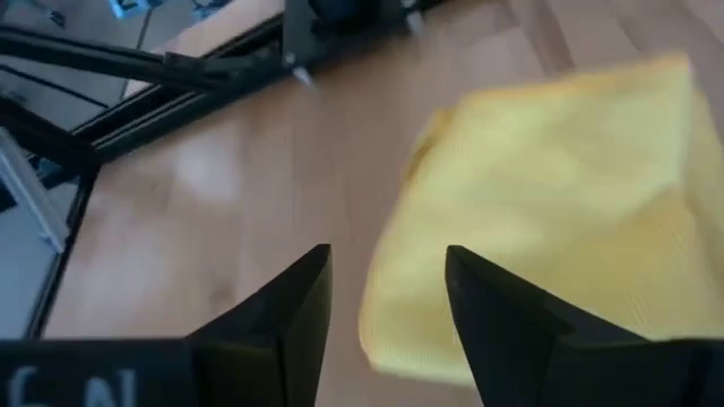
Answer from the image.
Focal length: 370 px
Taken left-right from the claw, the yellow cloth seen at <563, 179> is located 86 mm right.
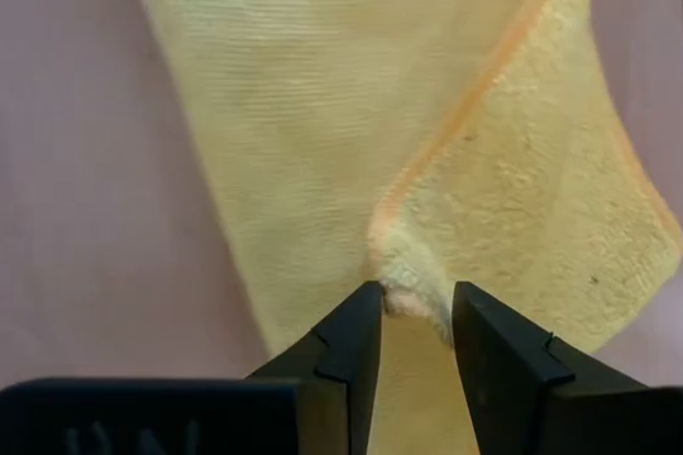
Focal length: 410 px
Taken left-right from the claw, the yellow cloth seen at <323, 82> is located 27 mm left.
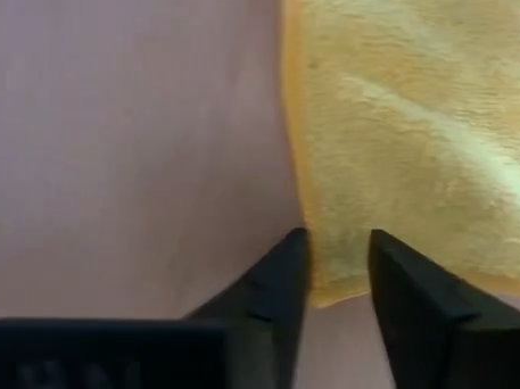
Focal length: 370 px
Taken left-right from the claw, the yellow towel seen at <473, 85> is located 47 mm right.
